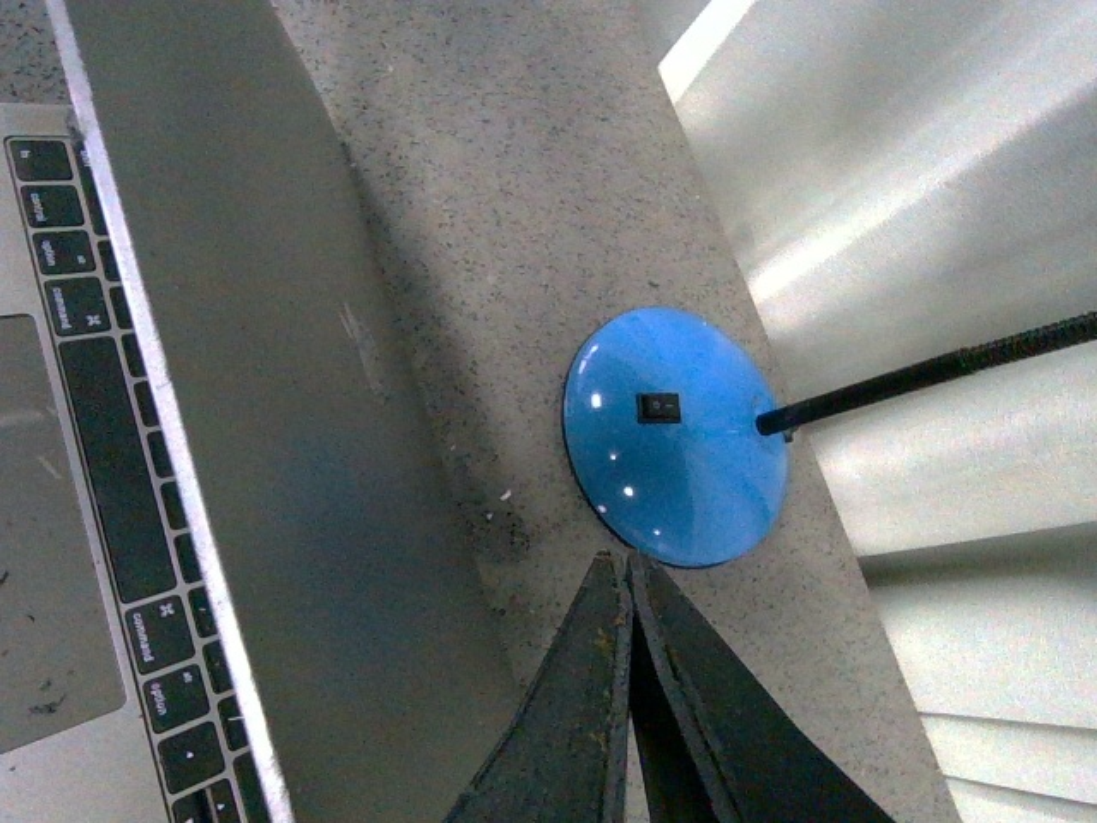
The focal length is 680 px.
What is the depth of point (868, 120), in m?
0.42
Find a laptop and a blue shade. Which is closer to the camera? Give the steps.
Laptop: at (249, 633), depth ≈ 7.8 cm
Blue shade: at (691, 489), depth ≈ 33.7 cm
Compare the depths: 7.8 < 33.7
Answer: laptop
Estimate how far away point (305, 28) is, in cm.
33.7
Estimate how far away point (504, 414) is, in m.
0.32
